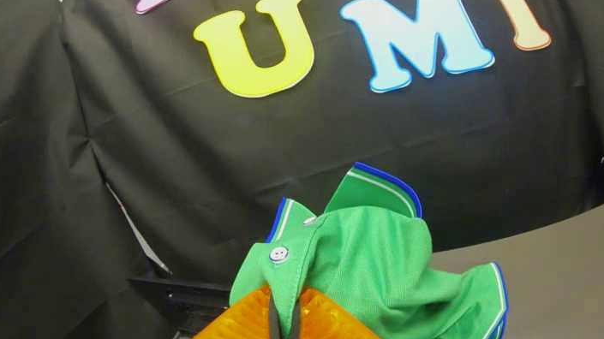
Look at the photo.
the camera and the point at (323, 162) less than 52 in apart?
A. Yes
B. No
A

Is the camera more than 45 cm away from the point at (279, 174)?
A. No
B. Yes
B

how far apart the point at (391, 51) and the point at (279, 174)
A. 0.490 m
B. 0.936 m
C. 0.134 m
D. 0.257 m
A

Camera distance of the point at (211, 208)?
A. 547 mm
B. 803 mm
B

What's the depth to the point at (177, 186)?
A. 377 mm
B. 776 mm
B

